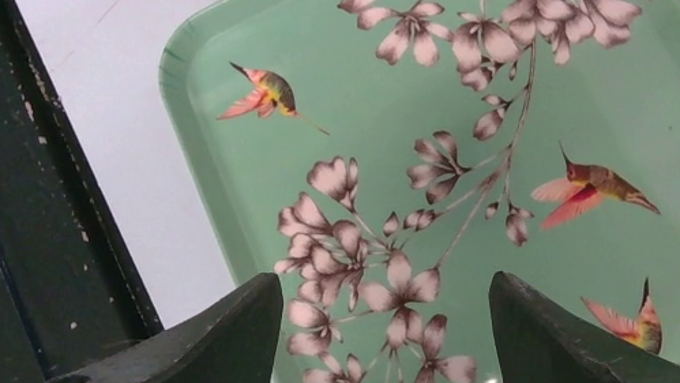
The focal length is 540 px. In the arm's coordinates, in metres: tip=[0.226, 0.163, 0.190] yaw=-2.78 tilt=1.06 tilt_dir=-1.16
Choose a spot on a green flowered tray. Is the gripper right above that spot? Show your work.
Green flowered tray: pixel (526, 115)
Where the gripper would land: (416, 301)
Gap right in the image ≈ 0.069 m
Gap up in the image ≈ 0.111 m
Image right, in the arm's axes = (cos(yaw), sin(yaw)) = (cos(-2.78), sin(-2.78)) = (-0.935, -0.354)
Image up, in the arm's axes = (-sin(yaw), cos(yaw)) = (0.354, -0.935)
Move = gap right * image right + gap up * image up = 0.069 * (-0.935, -0.354) + 0.111 * (0.354, -0.935) = (-0.025, -0.128) m
New position = tip + move = (0.226, 0.163) + (-0.025, -0.128) = (0.201, 0.035) m
Length of the move = sqrt((-0.025)^2 + (-0.128)^2) = 0.130 m
Lined up (within 0.02 m)? 0.130 >= 0.02, so no
